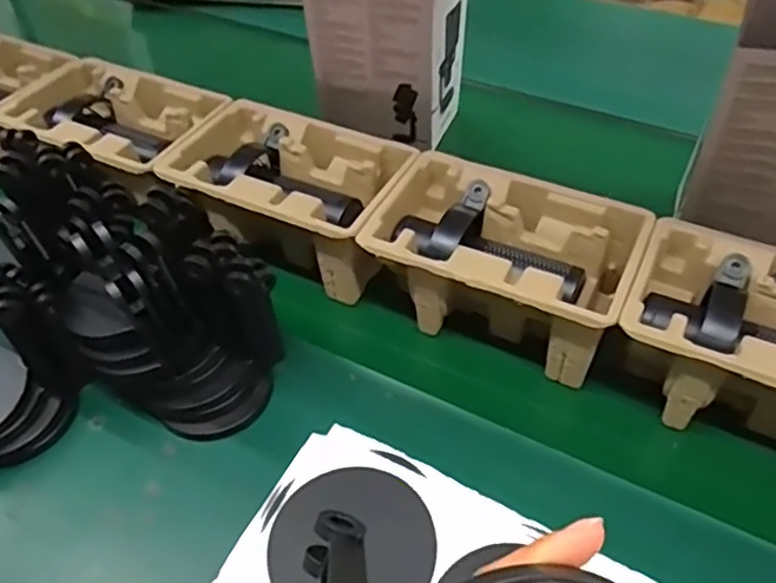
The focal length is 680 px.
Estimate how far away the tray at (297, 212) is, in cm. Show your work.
Edges: (158, 158), (362, 227)
Real size ≈ 22.1 cm
Apparent size = √((362 - 158)² + (227 - 158)²) = 215 px
Depth = focal length · real size / apparent size = 680 · 22.1 / 215 = 69.9 cm
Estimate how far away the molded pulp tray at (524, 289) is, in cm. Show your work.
Edges: (369, 216), (621, 310)
Real size ≈ 24.8 cm
Apparent size = √((621 - 369)² + (310 - 216)²) = 269 px
Depth = focal length · real size / apparent size = 680 · 24.8 / 269 = 62.7 cm
